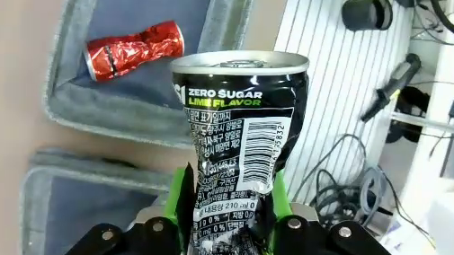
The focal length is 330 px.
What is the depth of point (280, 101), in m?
0.11
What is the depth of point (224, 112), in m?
0.11
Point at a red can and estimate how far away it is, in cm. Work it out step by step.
Pixel: (112, 57)
Endpoints: (86, 63), (183, 39)
Size in pixels = √((183 - 86)² + (63 - 39)²) = 100 px
True size ≈ 12.4 cm
Distance = focal length × true size / size in pixels = 330 × 12.4 / 100 = 40.9 cm
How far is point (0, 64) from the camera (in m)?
0.38
